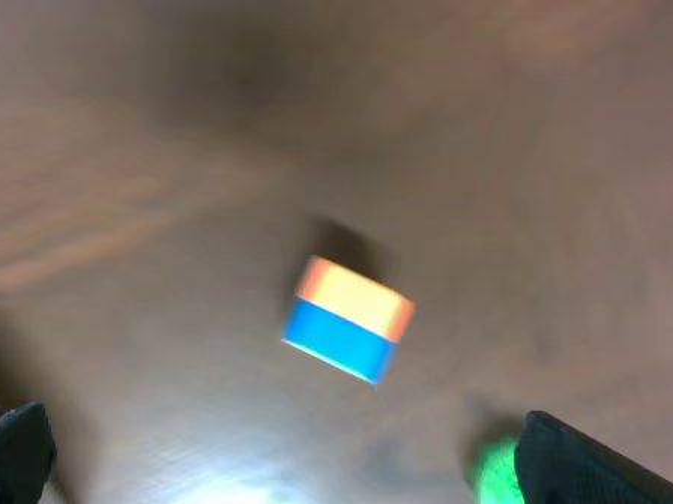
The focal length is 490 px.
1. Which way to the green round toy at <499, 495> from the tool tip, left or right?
right
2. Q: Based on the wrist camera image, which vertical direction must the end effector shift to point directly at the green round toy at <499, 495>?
down
